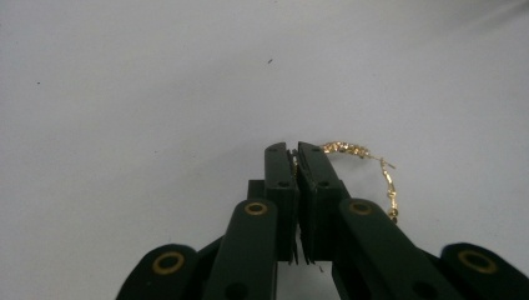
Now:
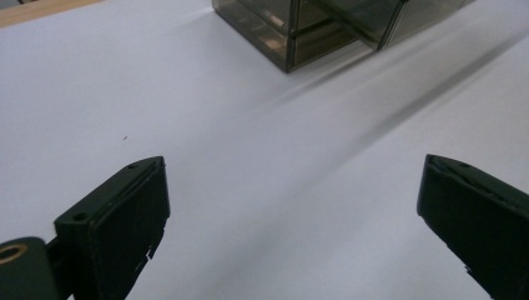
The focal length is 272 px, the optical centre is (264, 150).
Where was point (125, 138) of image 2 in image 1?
[268, 62]
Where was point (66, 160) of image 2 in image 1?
[196, 86]
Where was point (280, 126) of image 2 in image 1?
[481, 66]
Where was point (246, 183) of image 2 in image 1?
[446, 141]
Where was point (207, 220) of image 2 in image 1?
[400, 188]
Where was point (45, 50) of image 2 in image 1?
out of view
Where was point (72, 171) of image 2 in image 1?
[207, 101]
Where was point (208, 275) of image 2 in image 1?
hidden
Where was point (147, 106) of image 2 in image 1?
[290, 22]
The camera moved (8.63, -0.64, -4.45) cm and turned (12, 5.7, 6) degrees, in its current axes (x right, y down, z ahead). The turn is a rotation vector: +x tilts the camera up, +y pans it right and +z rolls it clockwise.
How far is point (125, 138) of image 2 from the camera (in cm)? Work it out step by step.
In image 1: (268, 62)
Lens distortion: small
Without the rotation = (268, 62) rotated by (-12, -5.7, -6) degrees = (235, 123)
Parallax in x = 235 - 125 = 110 px
Pixels from centre = 235 - 264 = -29 px
Depth = (focal length * move right - pixels from centre * move ahead) / parallax = (272 * 8.63 - (-29) * (-4.45)) / 110 = (2347.36 - 129.05) / 110 = 2218.31 / 110 = 20.2 cm
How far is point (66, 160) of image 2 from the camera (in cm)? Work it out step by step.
In image 1: (196, 86)
Lens distortion: small
Without the rotation = (196, 86) rotated by (-12, -5.7, -6) degrees = (165, 152)
Parallax in x = 165 - 66 = 99 px
Pixels from centre = 165 - 264 = -99 px
Depth = (focal length * move right - pixels from centre * move ahead) / parallax = (272 * 8.63 - (-99) * (-4.45)) / 99 = (2347.36 - 440.55) / 99 = 1906.81 / 99 = 19.3 cm
